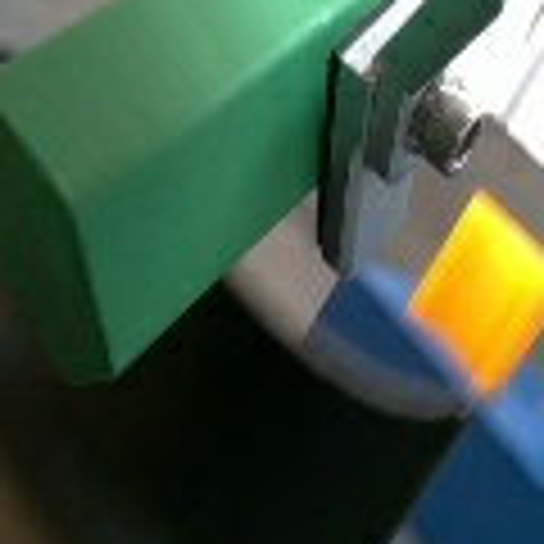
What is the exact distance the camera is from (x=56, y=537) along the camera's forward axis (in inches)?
5.78

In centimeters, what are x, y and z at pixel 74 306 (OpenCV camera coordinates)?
(-2.9, 0.4, 10.2)

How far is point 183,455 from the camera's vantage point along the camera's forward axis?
0.563ft

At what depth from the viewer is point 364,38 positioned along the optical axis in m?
0.12

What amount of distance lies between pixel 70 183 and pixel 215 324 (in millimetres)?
81

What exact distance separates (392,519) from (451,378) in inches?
6.27

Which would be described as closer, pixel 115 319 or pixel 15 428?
pixel 115 319

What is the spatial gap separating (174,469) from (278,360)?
3.5 cm

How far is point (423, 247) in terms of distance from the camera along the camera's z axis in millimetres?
581

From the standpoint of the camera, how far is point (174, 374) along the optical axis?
174 millimetres

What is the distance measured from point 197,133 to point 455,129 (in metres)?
0.04

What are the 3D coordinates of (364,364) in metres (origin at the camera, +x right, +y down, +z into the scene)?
(0.041, 0.031, 0.318)

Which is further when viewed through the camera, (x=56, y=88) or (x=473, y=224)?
(x=473, y=224)

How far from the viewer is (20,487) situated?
5.90 inches

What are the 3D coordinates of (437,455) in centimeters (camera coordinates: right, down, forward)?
(3.4, 2.8, 14.6)

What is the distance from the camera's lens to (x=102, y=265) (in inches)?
3.81

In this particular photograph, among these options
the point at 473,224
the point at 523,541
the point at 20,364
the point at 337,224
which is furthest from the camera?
the point at 473,224

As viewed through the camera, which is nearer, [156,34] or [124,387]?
[156,34]

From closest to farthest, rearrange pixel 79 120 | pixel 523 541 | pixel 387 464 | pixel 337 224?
pixel 79 120 → pixel 337 224 → pixel 387 464 → pixel 523 541

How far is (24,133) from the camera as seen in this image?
9.4cm

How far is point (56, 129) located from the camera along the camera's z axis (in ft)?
0.31
